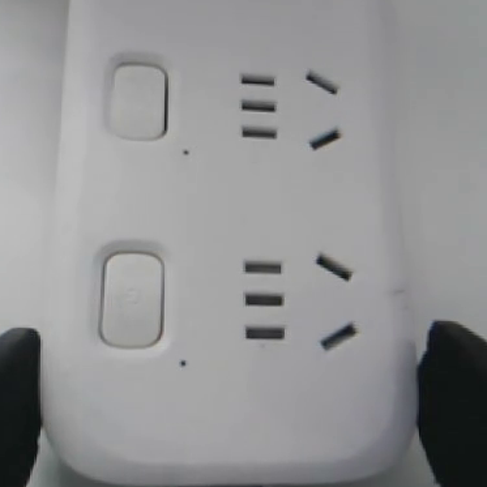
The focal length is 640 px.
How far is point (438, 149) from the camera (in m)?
0.173
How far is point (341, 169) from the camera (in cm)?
13.4
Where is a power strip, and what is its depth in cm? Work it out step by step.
Position in the image: (230, 346)
Edge pixels: (56, 214), (394, 214)
Span in pixels = 394 - 56 = 338 px
True span: about 6.8 cm
Depth = focal length * true span / span in pixels = 640 * 6.8 / 338 = 12.9 cm
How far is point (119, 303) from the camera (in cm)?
11.8
